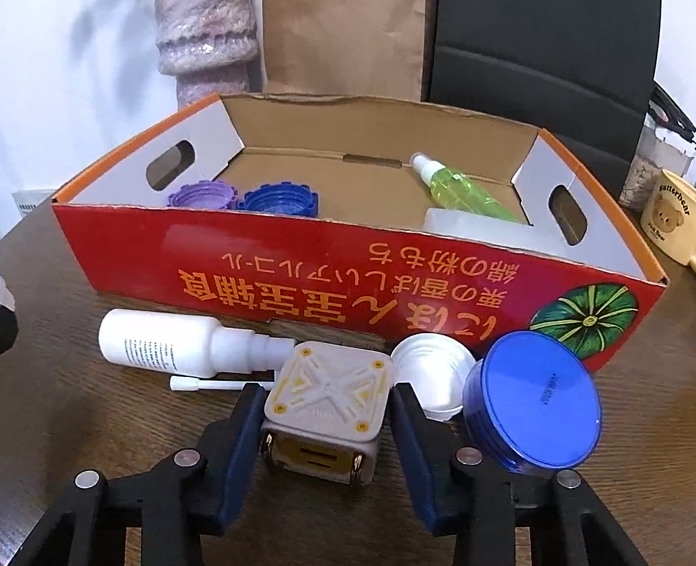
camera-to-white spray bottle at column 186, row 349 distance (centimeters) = 13
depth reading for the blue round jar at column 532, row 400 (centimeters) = 12
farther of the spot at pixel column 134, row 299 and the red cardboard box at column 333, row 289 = spot at pixel column 134, row 299
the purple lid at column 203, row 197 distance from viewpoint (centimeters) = 23
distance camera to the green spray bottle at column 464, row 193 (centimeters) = 24
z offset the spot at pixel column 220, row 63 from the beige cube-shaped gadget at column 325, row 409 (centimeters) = 22
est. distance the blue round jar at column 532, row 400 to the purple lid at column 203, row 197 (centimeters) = 24
